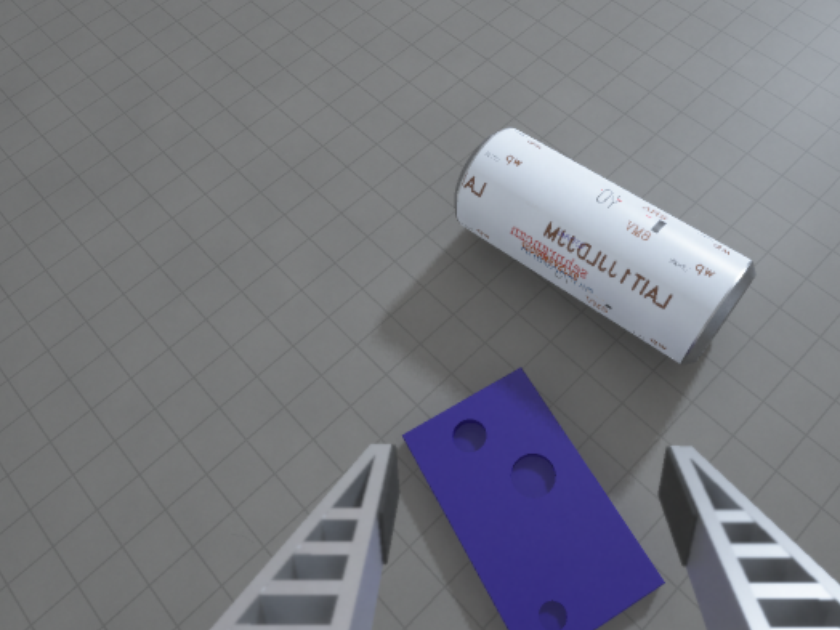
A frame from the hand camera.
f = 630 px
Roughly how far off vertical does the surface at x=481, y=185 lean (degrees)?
50 degrees
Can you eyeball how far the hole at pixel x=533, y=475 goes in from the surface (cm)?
0.4 cm
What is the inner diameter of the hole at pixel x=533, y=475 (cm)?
1.9 cm
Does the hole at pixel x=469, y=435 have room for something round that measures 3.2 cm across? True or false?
False
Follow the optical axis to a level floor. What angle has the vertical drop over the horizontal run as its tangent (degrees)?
62 degrees
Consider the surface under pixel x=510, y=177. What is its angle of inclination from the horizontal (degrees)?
19 degrees
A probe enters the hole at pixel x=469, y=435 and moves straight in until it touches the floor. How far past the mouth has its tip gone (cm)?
0.5 cm
